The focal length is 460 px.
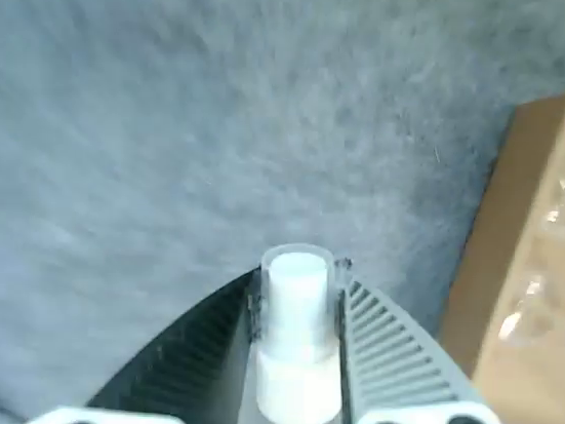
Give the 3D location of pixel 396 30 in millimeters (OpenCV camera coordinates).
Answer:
(45, -72, 185)

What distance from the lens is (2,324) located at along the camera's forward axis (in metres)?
0.206

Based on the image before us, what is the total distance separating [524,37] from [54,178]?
0.658 ft

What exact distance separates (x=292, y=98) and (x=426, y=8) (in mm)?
63

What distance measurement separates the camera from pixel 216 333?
0.348ft

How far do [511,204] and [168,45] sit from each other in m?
0.146

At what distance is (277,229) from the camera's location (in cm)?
20.0

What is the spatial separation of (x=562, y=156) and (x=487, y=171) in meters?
0.041

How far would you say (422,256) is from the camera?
202mm

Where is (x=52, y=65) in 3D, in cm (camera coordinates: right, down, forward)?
(-9.2, -5.8, 18.6)

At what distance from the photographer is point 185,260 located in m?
0.202

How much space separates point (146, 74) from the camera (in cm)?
18.7

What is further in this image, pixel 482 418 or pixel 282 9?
pixel 282 9

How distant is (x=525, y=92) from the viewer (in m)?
0.191

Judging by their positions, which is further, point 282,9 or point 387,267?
point 387,267

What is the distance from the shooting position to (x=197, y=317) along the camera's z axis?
0.359ft

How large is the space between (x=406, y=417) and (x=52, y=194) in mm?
172

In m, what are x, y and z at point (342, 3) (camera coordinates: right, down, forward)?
(0.024, -0.082, 0.183)

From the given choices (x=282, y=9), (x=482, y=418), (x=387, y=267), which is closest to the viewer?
(x=482, y=418)

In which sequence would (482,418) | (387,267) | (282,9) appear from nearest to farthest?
(482,418)
(282,9)
(387,267)

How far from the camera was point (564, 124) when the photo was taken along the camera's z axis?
154 millimetres

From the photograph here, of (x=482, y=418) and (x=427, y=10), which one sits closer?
(x=482, y=418)

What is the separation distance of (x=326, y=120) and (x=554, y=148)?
0.083 metres
